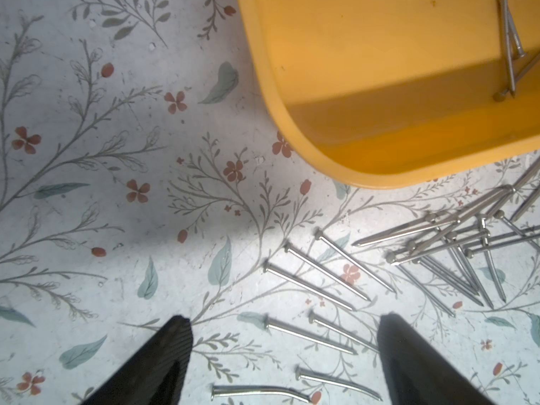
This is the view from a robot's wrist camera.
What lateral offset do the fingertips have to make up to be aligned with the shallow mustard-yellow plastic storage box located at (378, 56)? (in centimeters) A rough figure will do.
right: 6cm

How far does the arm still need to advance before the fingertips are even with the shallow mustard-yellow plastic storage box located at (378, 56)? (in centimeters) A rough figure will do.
approx. 10cm

